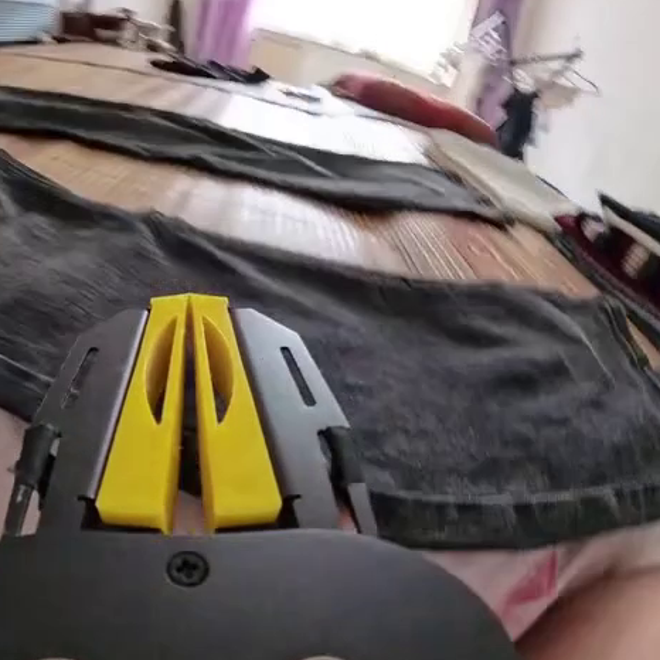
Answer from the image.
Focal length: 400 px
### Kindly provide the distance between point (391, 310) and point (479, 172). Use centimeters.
~57.1 cm

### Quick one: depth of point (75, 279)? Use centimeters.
~19.4 cm

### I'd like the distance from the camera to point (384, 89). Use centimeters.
~135.9 cm

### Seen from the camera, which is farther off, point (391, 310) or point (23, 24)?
point (23, 24)

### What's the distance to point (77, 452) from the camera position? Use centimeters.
~6.2 cm

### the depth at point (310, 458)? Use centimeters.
~7.5 cm

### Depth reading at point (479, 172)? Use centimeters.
~72.7 cm

